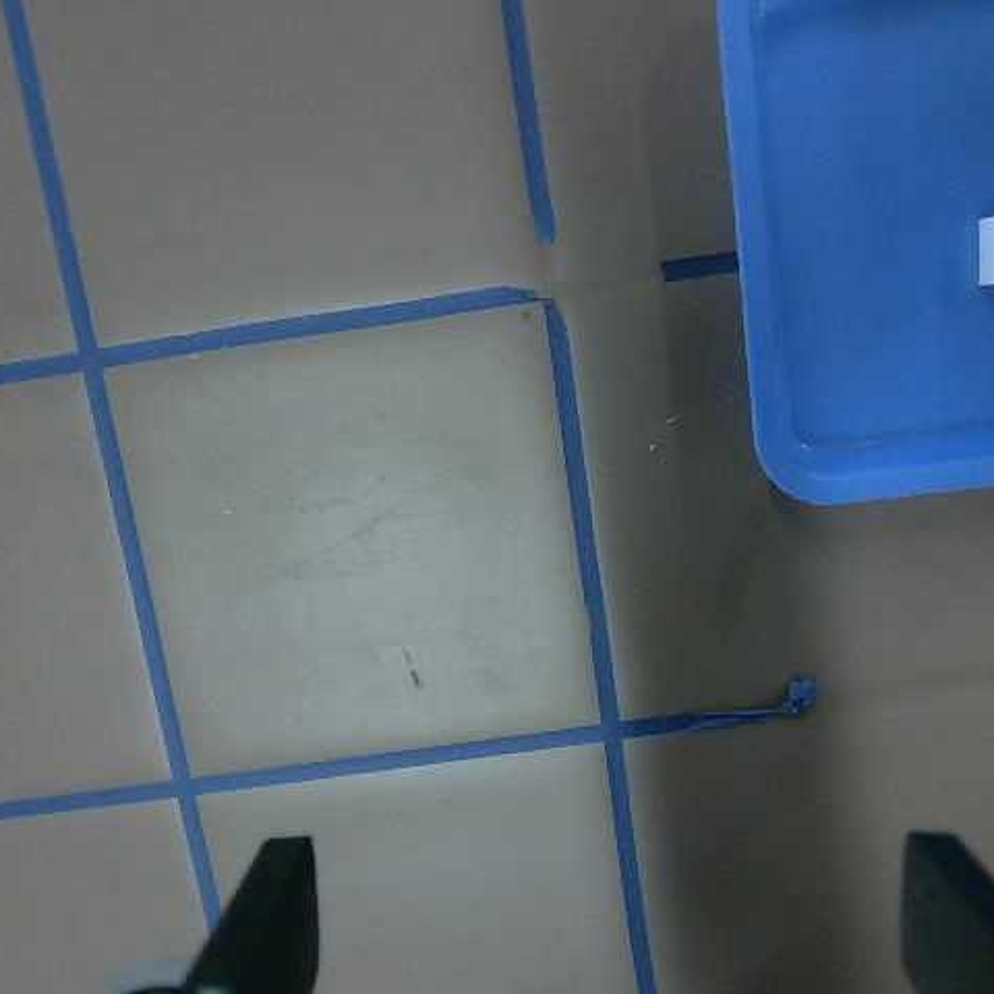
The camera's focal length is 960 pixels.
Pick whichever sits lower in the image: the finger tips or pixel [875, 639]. The finger tips
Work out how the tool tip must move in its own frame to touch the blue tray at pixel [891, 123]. Right by 15.9 centimeters / up by 20.8 centimeters / forward by 32.9 centimeters
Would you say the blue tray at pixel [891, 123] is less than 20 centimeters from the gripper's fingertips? No
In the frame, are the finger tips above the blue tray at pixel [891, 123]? No
